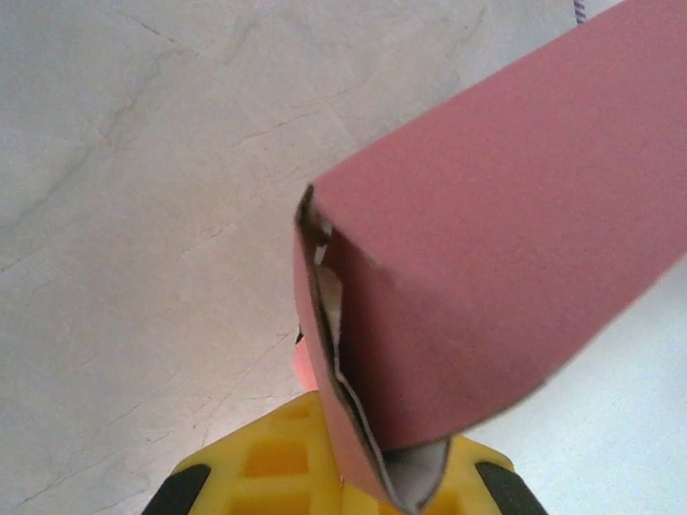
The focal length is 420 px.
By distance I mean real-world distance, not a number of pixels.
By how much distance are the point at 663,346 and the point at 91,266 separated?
83.4 cm

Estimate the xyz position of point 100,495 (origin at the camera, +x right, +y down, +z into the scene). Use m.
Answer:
(-0.118, 0.118, 0.208)

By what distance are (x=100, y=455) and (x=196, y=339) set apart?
72 mm

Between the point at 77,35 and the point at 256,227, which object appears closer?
the point at 77,35

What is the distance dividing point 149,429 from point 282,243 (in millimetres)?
132

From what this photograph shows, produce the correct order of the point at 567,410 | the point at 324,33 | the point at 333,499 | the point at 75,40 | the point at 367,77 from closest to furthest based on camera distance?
the point at 333,499
the point at 75,40
the point at 324,33
the point at 367,77
the point at 567,410

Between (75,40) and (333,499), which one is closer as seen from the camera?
(333,499)

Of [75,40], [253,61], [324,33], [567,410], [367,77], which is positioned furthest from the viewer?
[567,410]

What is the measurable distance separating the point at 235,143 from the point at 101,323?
0.126 meters

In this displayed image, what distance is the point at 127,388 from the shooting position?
21.7cm

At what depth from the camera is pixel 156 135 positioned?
22.8 cm

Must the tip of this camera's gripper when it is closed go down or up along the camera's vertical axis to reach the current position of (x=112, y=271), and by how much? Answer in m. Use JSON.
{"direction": "up", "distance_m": 0.029}

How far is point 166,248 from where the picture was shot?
9.07 inches

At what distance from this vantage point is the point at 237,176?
0.845ft

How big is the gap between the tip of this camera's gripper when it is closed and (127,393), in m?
0.169

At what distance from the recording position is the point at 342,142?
31.0 centimetres

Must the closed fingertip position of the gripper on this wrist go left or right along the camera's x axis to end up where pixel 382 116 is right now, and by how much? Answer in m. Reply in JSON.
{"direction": "right", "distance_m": 0.035}

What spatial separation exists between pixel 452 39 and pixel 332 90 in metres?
0.169

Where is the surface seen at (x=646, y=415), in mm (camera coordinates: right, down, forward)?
(499, 253, 672)

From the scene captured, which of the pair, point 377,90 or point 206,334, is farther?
point 377,90

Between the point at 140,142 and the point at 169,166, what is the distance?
0.019 metres

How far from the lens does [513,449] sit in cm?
44.8

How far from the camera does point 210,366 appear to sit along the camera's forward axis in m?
0.245

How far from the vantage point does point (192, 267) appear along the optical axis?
23.9cm

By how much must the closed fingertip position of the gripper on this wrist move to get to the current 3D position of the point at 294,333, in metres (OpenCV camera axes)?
(-0.029, 0.014, 0.189)

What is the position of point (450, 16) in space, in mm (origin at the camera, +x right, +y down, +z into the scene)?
(107, -230, 396)

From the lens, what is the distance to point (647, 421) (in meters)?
0.668
